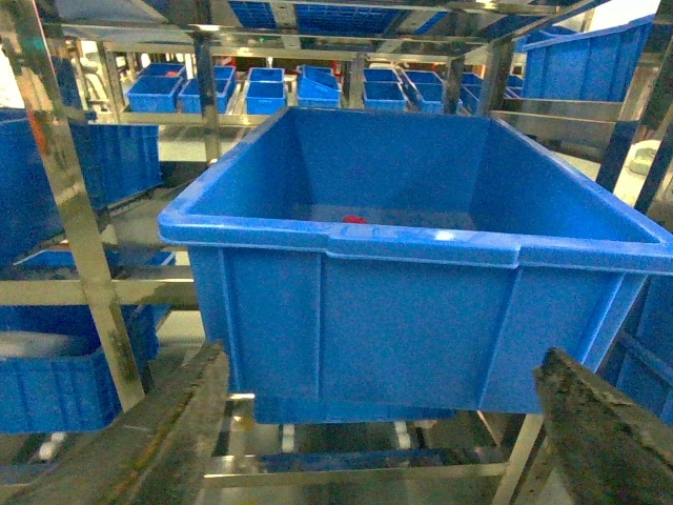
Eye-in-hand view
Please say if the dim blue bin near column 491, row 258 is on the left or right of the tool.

right

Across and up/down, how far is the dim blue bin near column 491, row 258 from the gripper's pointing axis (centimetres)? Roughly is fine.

right 8 centimetres; down 5 centimetres

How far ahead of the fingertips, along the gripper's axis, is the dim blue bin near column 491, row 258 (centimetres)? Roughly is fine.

approximately 14 centimetres

